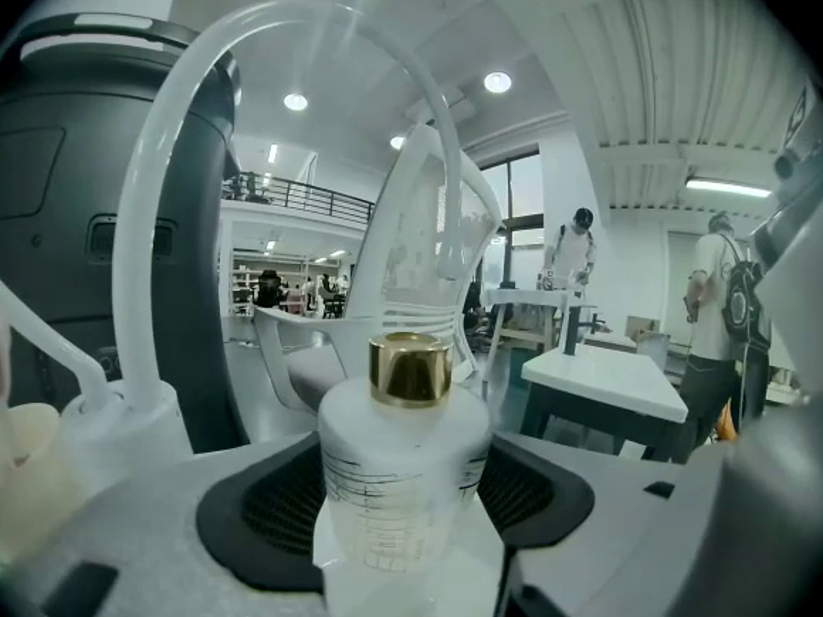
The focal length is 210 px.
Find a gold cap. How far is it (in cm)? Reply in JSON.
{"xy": [410, 368], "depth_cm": 7.9}
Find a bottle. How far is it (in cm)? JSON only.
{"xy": [405, 438], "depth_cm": 7.2}
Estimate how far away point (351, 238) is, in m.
5.725
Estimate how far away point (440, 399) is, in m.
0.087
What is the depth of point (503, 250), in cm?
475.5
